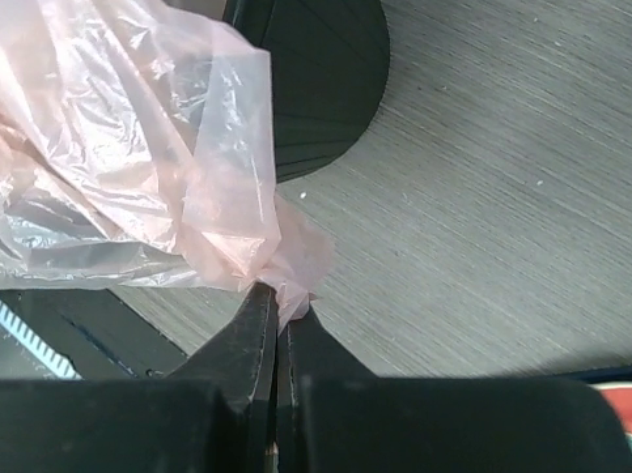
camera-to-point <605, 348> distance:
357 mm
viewer distance to point <155, 244>:
125 mm
point <128, 13> range from camera:
111 mm
